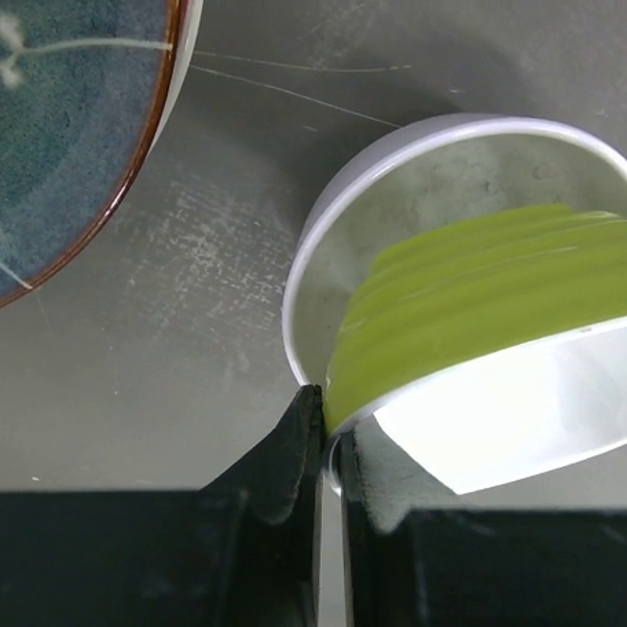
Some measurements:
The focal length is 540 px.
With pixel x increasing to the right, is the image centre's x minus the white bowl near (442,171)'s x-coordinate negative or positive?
Negative.
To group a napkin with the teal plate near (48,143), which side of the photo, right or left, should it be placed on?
Left.
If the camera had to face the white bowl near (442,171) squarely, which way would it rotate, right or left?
Right.
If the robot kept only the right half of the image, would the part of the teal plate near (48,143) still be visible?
No.
